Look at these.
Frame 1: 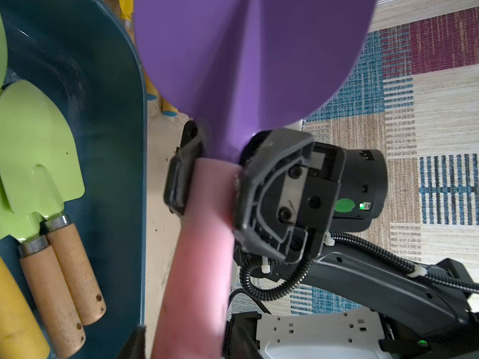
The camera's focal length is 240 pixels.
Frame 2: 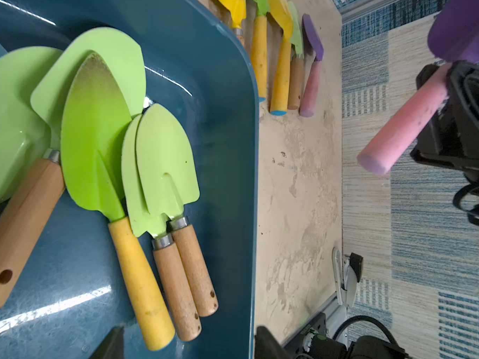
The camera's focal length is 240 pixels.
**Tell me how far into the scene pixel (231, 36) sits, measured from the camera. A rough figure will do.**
196 mm

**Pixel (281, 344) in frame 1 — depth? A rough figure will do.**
399 mm

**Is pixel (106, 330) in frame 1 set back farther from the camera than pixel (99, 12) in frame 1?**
yes

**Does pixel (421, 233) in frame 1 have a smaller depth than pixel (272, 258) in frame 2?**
no

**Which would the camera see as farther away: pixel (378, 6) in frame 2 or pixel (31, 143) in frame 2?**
pixel (378, 6) in frame 2

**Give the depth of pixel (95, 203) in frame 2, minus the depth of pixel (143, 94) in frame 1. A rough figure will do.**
-48 mm

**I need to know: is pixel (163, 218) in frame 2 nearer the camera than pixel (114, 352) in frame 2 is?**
no

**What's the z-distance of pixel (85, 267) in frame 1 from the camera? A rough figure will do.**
175 mm

